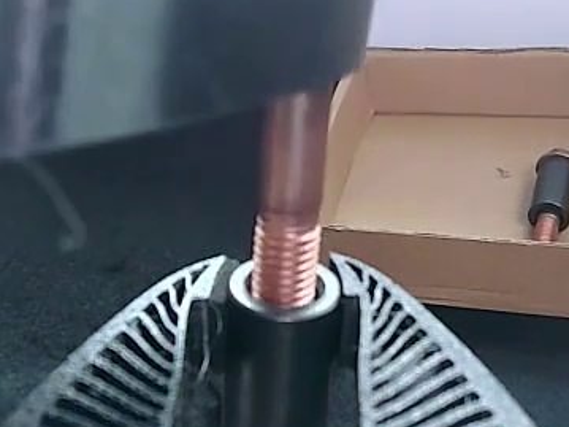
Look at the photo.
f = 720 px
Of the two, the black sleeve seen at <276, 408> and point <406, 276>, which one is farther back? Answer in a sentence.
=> Point <406, 276> is further away.
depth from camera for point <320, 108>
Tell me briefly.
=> Maybe 103 millimetres.
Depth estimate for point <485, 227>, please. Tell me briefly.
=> Roughly 331 millimetres.
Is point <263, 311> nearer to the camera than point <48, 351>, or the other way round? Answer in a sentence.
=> Pretty sure it's point <263, 311>.
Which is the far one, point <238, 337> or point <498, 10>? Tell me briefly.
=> Looks like point <498, 10>.
